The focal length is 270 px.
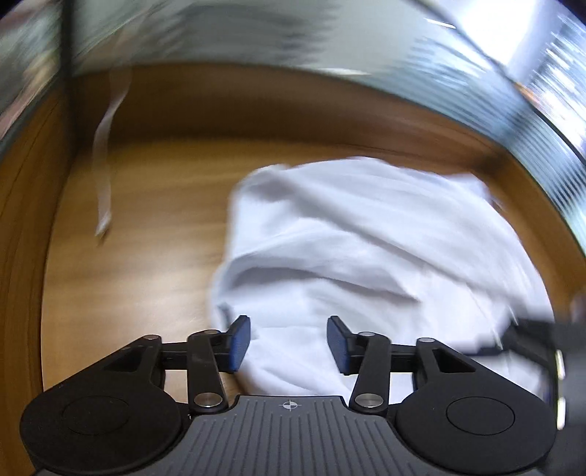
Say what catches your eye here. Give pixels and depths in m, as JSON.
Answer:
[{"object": "crumpled white garment", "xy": [366, 249], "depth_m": 0.316}, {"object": "pale flat strip", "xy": [102, 176], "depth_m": 0.287}, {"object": "wooden table", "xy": [154, 227], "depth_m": 0.272}]

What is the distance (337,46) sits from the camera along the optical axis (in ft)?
1.176

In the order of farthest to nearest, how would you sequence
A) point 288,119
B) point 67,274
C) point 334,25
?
point 288,119 → point 334,25 → point 67,274

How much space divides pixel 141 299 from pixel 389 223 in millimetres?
303

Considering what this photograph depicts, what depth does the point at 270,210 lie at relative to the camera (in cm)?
31.6

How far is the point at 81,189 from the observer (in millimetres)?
263

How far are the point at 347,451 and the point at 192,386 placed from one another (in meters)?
0.044

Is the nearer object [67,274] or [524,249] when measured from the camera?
[67,274]

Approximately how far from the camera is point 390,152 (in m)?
0.554

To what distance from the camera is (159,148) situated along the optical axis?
1.144ft

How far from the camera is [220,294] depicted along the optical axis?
0.235m

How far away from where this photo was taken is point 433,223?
1.243ft

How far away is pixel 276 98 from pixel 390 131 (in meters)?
0.265

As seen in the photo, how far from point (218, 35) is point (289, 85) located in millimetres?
146

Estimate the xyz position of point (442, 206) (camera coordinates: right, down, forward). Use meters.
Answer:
(0.247, -0.071, 0.406)

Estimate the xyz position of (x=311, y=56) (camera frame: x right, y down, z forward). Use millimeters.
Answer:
(26, -311, 362)

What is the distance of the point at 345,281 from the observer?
0.969ft

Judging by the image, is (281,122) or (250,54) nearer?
(250,54)
